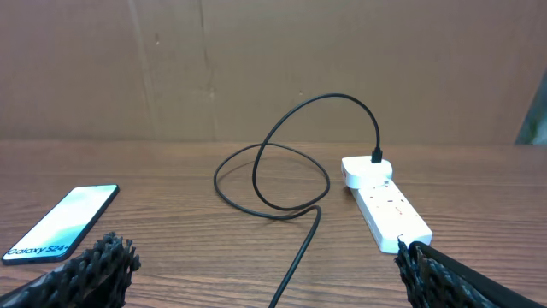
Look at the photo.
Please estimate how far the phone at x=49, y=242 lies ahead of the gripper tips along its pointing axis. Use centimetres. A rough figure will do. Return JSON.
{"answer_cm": 19}

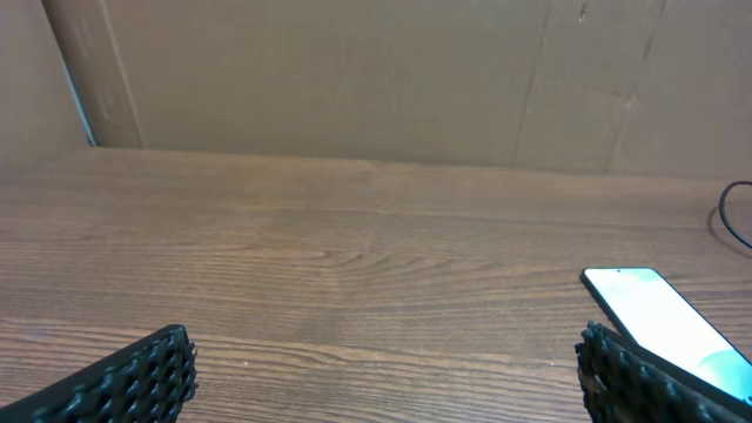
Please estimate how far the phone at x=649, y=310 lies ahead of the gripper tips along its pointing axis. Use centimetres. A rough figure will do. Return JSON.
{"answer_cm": 19}

